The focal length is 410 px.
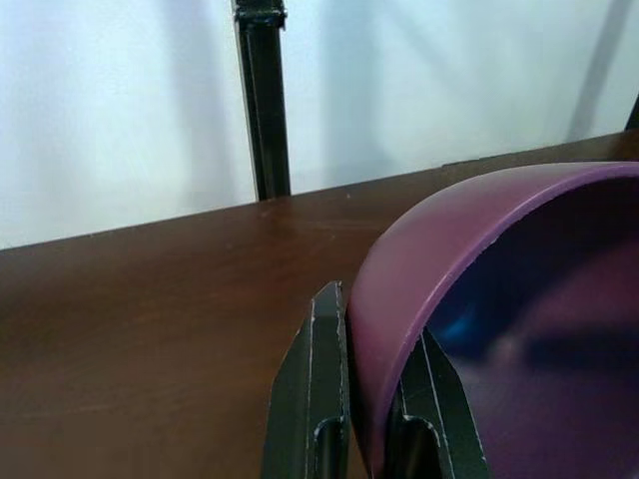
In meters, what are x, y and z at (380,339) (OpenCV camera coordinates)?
(0.010, 0.018, 0.071)

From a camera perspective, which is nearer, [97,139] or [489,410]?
[489,410]

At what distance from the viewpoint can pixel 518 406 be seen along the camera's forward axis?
0.135 m

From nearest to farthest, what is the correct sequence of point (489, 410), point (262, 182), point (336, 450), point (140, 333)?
1. point (336, 450)
2. point (489, 410)
3. point (140, 333)
4. point (262, 182)

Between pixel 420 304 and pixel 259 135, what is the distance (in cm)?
54.4

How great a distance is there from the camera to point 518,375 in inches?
5.47

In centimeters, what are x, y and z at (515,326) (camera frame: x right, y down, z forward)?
(6.7, 3.1, 14.1)

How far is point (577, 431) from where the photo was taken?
12.6 centimetres

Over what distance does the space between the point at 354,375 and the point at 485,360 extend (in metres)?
0.087

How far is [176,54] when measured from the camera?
61.0 cm

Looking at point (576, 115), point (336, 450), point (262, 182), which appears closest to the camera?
point (336, 450)

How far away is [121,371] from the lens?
0.884 ft

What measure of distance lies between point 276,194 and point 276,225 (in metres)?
0.199

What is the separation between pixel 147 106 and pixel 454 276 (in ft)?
2.241

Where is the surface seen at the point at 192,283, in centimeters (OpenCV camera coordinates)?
(-11.3, 3.9, 35.0)

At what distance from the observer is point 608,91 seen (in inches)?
39.74

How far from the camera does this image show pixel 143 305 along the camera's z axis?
1.071ft

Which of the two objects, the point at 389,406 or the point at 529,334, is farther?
the point at 529,334

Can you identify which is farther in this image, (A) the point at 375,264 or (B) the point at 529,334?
(B) the point at 529,334

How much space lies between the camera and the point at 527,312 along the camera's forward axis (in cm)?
13.9

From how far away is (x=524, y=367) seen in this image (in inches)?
5.47

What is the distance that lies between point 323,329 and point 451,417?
27mm

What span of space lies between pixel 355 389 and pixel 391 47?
776mm
